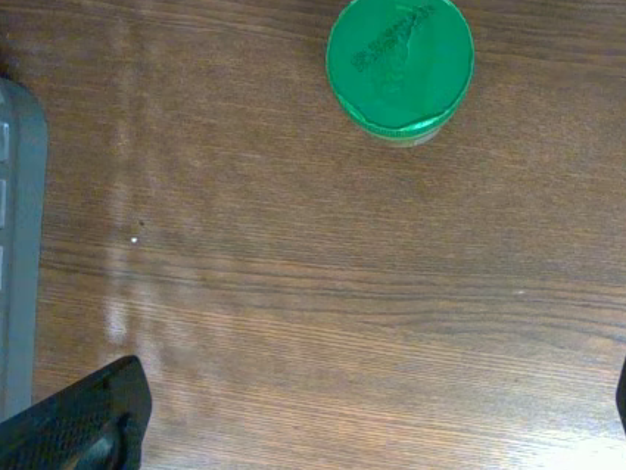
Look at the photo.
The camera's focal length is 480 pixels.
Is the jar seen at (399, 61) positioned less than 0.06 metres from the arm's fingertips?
No.
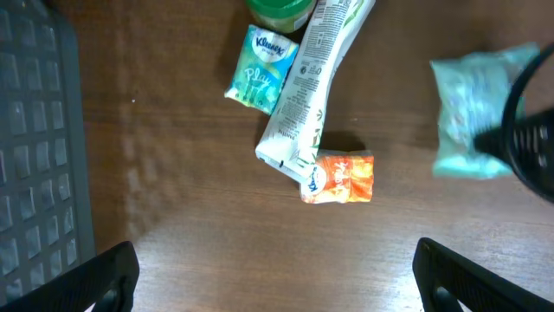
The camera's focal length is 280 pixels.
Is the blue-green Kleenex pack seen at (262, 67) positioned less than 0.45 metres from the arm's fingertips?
Yes.
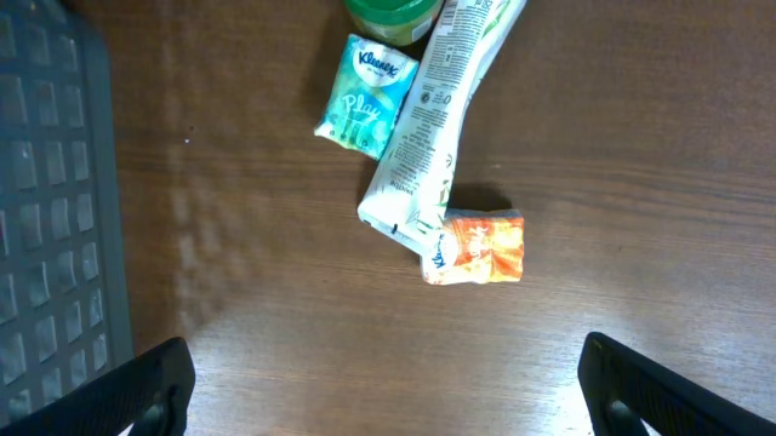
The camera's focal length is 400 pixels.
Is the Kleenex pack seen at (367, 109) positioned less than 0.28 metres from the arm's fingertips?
Yes.
